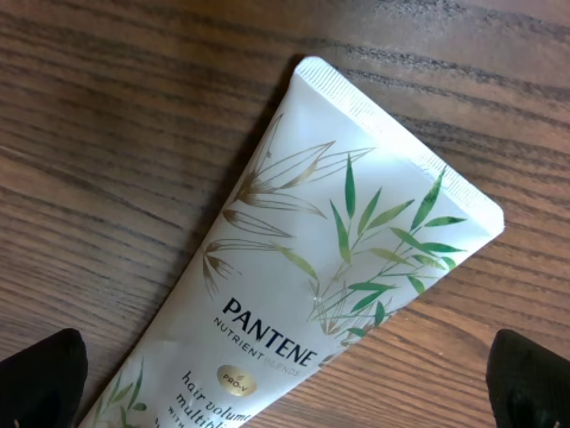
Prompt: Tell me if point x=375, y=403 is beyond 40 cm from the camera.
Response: no

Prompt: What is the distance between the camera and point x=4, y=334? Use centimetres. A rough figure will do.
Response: about 16 cm

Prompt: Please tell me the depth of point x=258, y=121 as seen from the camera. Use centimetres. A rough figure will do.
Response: about 12 cm

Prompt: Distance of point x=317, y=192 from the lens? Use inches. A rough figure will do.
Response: about 4 in

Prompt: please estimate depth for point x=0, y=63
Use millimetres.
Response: about 110 mm

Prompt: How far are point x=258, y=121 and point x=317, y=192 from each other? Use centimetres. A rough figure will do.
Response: about 3 cm

